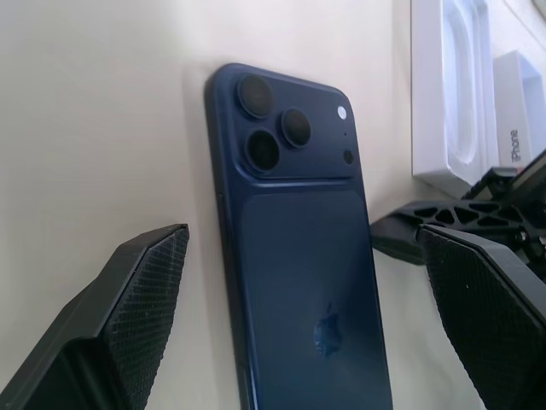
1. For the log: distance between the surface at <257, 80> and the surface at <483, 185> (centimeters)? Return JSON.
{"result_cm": 13.6}
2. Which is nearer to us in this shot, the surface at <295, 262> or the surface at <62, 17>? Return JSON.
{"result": "surface at <62, 17>"}
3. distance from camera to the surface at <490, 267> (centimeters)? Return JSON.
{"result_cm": 6.9}
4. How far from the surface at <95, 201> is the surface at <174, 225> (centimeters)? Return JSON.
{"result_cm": 2.2}
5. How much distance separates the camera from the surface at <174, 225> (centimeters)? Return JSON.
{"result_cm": 9.6}
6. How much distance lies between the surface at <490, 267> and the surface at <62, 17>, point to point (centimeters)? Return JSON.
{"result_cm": 11.6}
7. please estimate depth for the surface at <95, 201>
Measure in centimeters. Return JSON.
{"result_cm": 8.3}
